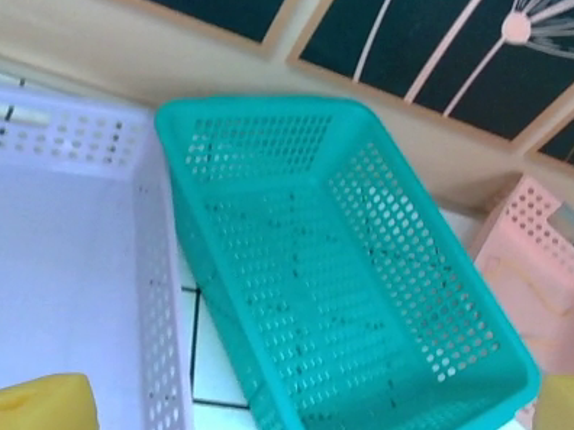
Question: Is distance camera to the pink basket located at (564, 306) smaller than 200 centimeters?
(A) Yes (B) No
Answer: A

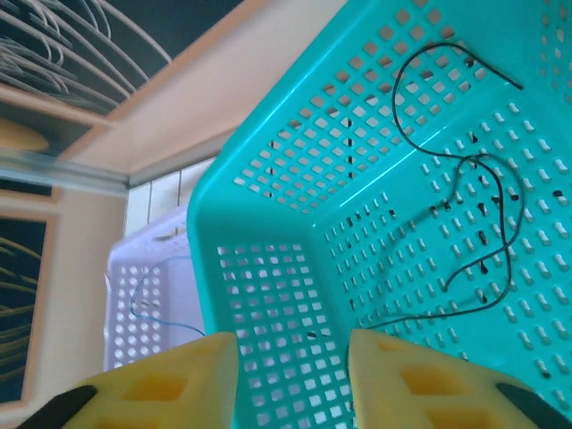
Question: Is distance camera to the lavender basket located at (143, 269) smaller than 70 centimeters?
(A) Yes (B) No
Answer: A

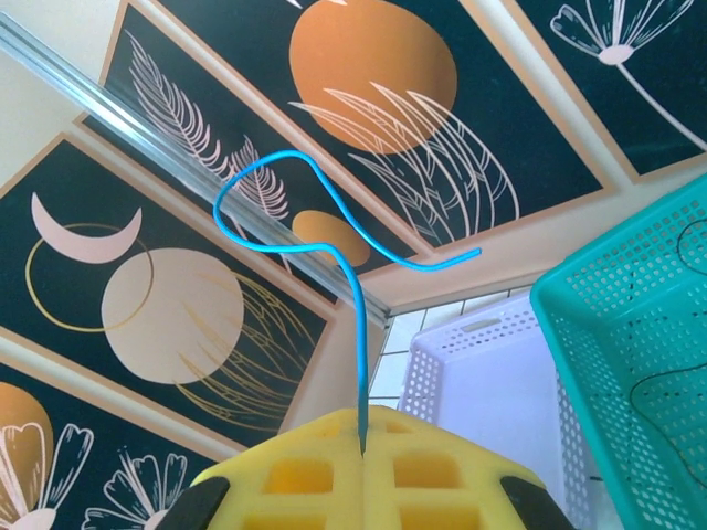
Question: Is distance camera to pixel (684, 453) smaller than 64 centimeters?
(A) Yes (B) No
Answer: A

